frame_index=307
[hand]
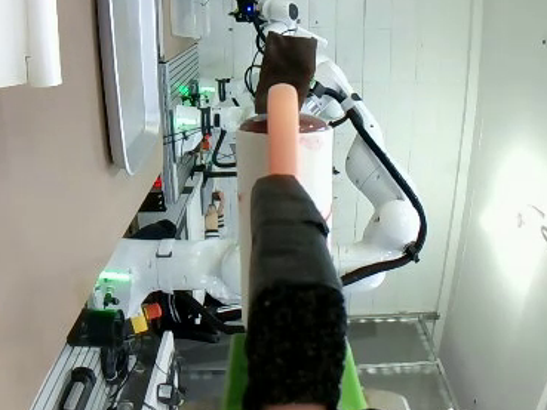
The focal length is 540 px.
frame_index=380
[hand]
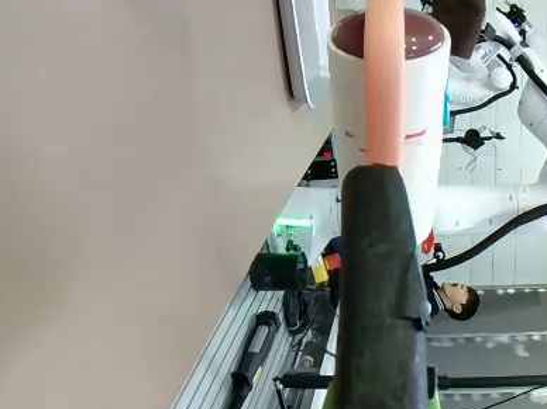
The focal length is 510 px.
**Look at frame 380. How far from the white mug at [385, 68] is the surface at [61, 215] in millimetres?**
232 millimeters

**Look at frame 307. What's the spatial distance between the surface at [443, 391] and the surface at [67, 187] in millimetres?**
3800 millimeters

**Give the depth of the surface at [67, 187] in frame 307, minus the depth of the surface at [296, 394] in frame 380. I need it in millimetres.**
-446 millimeters

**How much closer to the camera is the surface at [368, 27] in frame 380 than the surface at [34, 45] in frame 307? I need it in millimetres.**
217 millimeters

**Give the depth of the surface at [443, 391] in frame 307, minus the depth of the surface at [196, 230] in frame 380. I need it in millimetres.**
3310 millimeters

